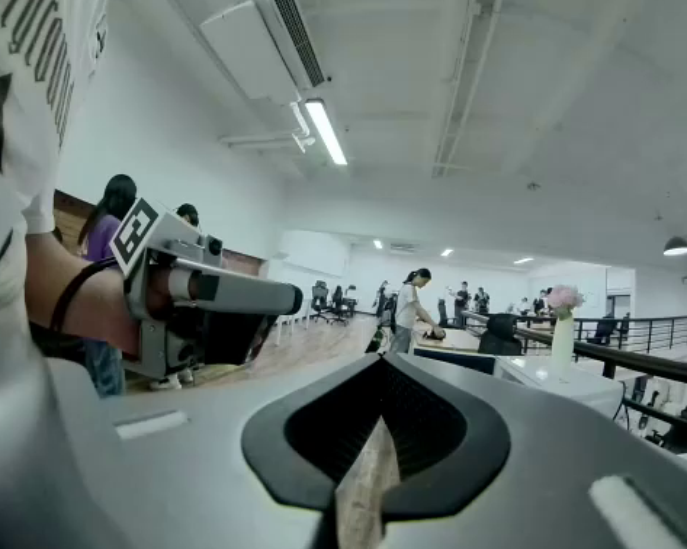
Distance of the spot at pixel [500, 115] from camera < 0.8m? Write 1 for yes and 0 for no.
0
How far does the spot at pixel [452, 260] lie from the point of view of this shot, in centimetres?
510.7cm
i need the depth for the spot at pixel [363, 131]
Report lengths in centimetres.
280.2cm
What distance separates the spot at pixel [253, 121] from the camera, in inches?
106.1in
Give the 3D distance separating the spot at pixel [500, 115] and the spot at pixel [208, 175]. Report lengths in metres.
3.920m
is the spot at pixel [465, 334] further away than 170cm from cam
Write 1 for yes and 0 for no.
1
